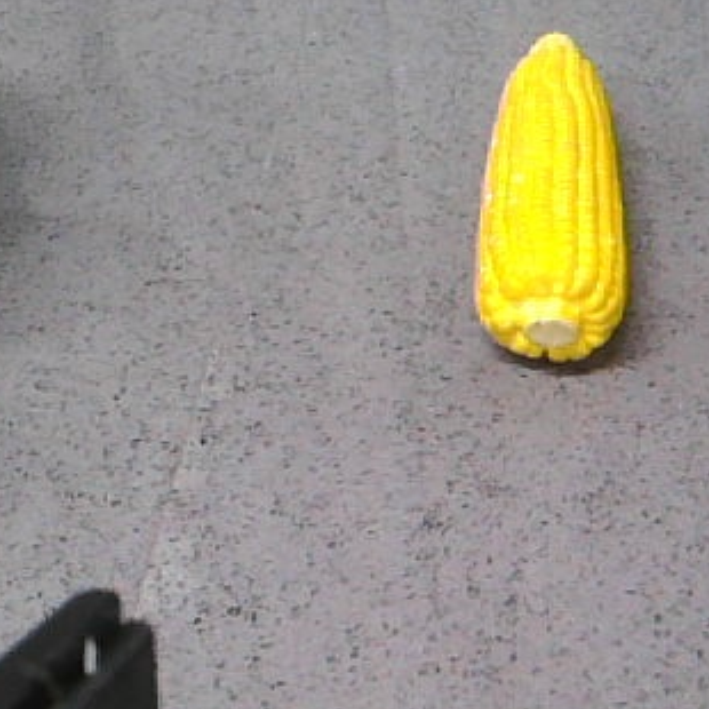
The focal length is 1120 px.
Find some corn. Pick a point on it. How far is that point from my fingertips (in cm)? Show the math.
Where the fingertips would meet: pixel (465, 662), depth ~ 11.7 cm
Corn: pixel (552, 241), depth ~ 36.9 cm
Forward = object depth - fingertip depth = 36.9 - 11.7 = 25.2 cm
Right of the fingertips ~ 3.5 cm
Down from the fingertips ~ -6.9 cm
Straight-line distance = sqrt(forward**2 + right**2 + down**2) = sqrt(25.2**2 + 3.5**2 + (-6.9)**2) = 26.4 cm
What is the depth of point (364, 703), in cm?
30.6
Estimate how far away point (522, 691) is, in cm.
30.6
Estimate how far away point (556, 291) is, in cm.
36.3
